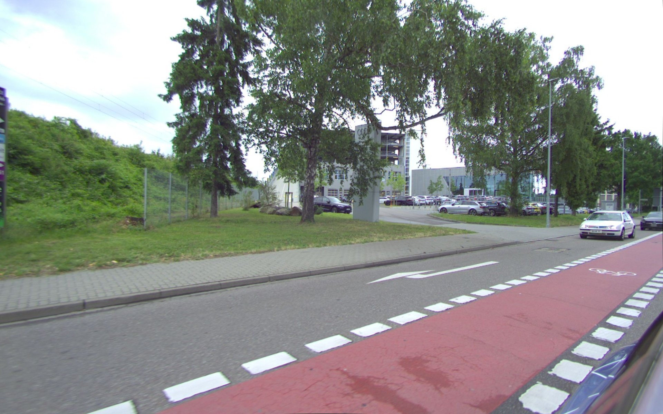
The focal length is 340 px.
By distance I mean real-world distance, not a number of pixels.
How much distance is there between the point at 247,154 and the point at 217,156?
1.64 meters

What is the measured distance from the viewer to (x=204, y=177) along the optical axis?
1555cm

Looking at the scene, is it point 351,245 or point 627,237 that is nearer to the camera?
point 351,245

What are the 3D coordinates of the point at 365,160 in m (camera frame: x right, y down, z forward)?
(1.99, -2.08, 17.65)

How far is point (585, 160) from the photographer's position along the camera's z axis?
26311 millimetres

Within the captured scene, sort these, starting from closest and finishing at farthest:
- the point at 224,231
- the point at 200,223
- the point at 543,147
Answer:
1. the point at 224,231
2. the point at 200,223
3. the point at 543,147

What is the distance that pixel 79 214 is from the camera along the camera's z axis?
509 inches

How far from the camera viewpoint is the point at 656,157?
1961 inches

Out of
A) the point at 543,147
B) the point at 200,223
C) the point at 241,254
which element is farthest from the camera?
the point at 543,147

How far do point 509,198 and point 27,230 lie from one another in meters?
32.3

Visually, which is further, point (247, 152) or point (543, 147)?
point (543, 147)

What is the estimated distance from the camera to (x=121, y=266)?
23.1ft

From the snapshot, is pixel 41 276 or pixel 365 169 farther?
pixel 365 169

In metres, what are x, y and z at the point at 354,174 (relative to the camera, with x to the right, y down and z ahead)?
(1.70, -1.69, 21.02)

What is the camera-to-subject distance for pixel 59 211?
12.7m

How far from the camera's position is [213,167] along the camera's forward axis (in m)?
16.3

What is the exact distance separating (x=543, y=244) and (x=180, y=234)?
1399 cm

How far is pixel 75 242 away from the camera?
30.0ft

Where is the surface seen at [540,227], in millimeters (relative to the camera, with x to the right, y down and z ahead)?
(14292, 1555, 22919)

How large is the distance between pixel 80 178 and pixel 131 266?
15816mm

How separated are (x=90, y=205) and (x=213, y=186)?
529 centimetres

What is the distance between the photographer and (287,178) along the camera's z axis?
86.4 ft

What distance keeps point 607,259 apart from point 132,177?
27.4m
